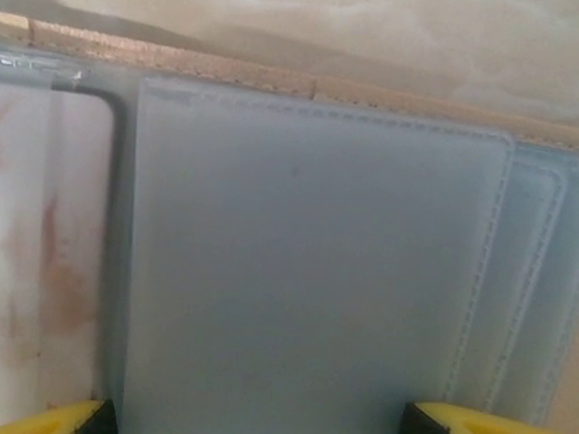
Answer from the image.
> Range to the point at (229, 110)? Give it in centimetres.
Roughly 7.7 cm
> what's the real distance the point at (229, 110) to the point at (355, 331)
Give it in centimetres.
Roughly 3.8 cm
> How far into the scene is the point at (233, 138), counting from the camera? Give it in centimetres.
Roughly 7.7 cm
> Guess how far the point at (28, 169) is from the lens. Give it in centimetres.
Roughly 7.8 cm
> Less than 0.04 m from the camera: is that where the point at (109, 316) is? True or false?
False
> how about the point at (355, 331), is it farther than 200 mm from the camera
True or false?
False
